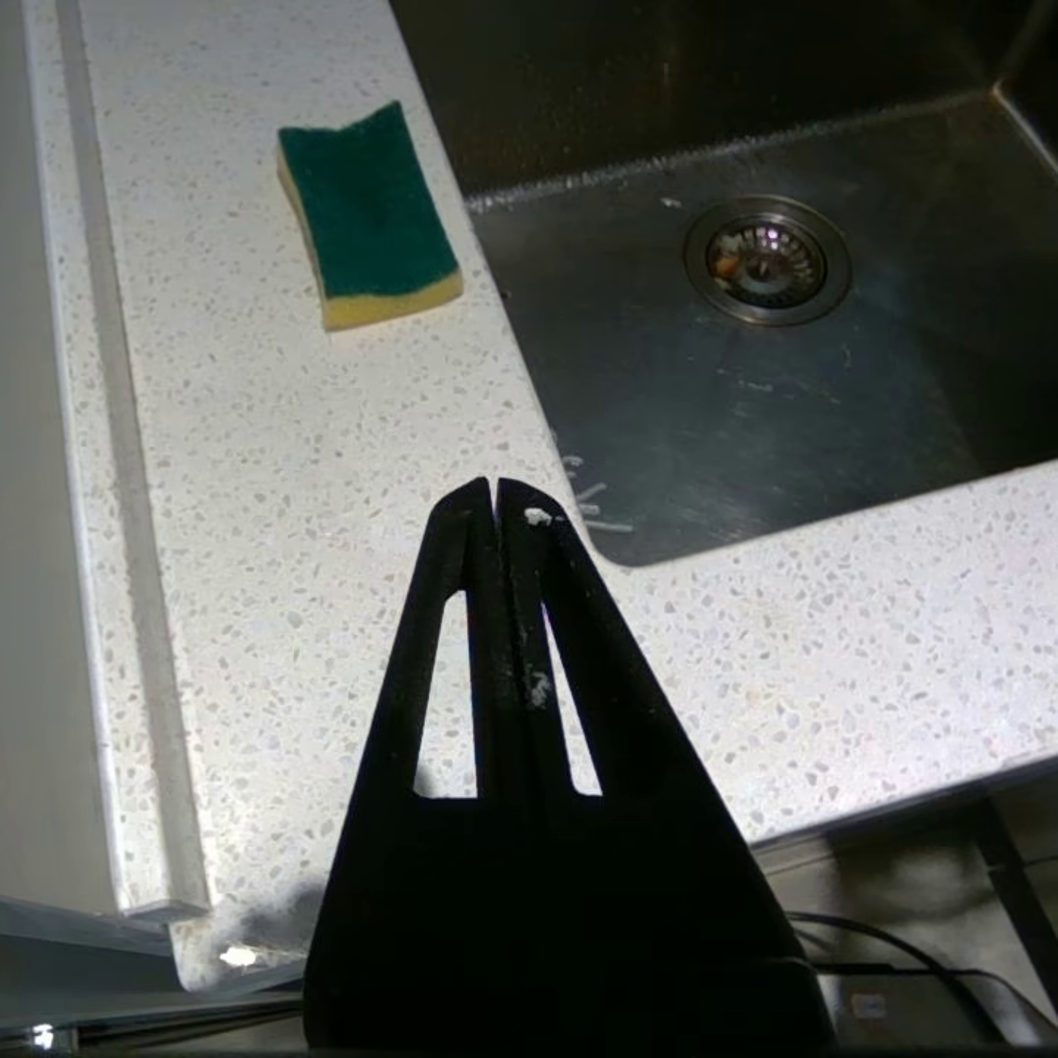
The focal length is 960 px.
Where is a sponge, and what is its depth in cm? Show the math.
Pixel: (348, 166)
Endpoints: (305, 233), (429, 196)
Apparent size = sqrt((429 - 305)^2 + (233 - 196)^2) = 129 px
True size ≈ 5.5 cm
Depth = focal length * true size / apparent size = 960 * 5.5 / 129 = 40.9 cm
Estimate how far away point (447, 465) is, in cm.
36.0
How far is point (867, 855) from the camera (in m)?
0.979
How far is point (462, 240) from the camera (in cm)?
40.2
